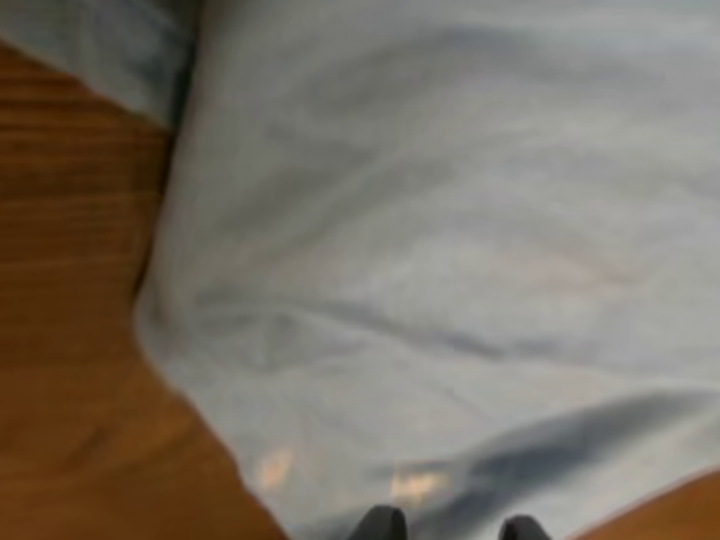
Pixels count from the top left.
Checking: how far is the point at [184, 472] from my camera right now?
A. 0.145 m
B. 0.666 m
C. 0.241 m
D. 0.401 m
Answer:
C
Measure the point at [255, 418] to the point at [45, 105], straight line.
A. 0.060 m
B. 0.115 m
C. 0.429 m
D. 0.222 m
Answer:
B
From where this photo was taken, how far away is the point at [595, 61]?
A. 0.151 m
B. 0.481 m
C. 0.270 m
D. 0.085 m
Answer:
A
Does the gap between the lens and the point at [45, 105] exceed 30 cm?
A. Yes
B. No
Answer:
B
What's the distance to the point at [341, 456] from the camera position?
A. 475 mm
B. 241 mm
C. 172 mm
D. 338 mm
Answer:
B
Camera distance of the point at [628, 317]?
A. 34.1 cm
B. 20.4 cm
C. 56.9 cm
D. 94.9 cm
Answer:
B
